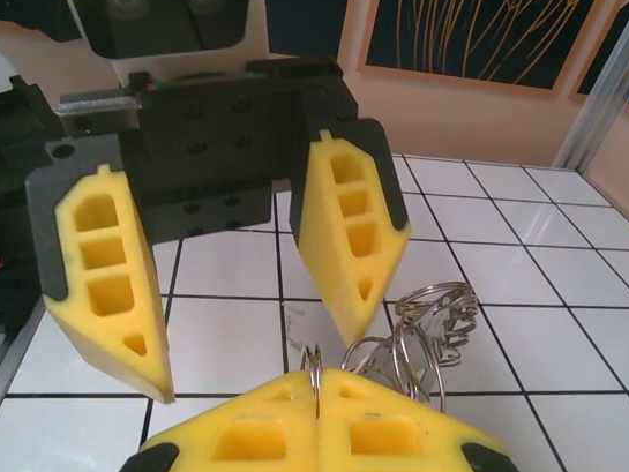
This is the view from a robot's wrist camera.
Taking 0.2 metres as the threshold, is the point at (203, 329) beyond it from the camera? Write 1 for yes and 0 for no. 1
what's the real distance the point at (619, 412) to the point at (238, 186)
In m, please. 0.389 metres
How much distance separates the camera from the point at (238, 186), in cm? 17.7 centimetres
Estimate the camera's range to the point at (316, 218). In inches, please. 6.0 inches
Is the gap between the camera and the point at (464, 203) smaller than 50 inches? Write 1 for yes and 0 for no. 1
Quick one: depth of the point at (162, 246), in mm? 456 millimetres
